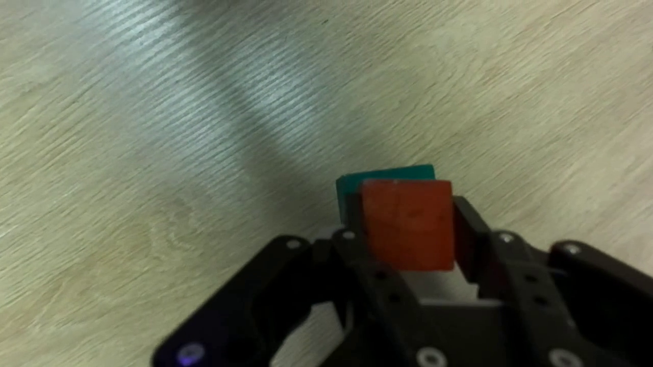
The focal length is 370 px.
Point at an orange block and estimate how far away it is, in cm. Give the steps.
Location: (406, 204)
Endpoints: (407, 180), (407, 270)
Apparent span = 270 - 180 = 90 px
Real span: about 3.7 cm
Distance = focal length * real span / apparent span = 370 * 3.7 / 90 = 15.2 cm
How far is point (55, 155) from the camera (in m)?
0.243
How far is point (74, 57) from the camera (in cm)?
24.7
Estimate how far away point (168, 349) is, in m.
0.082
